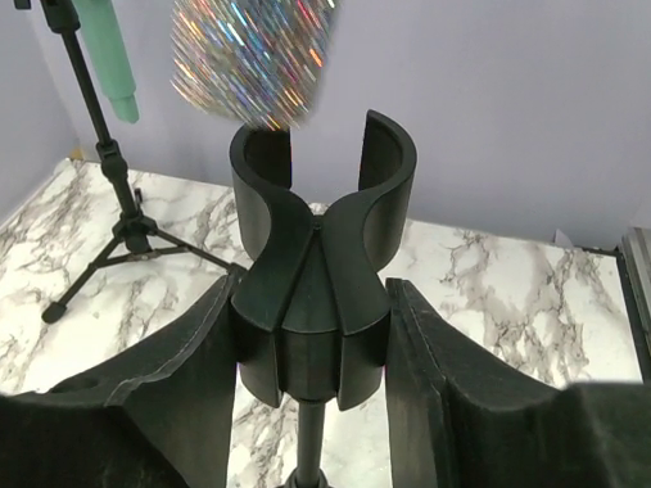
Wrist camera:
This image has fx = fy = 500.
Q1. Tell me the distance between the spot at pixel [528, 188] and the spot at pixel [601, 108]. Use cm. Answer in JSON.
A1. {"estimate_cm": 12.4}

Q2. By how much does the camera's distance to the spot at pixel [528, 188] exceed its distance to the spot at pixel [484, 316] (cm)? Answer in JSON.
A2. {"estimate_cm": 8.0}

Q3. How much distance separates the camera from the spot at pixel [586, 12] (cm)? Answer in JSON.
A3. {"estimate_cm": 45.0}

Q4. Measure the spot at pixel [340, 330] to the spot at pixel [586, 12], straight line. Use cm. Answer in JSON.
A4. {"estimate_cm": 47.1}

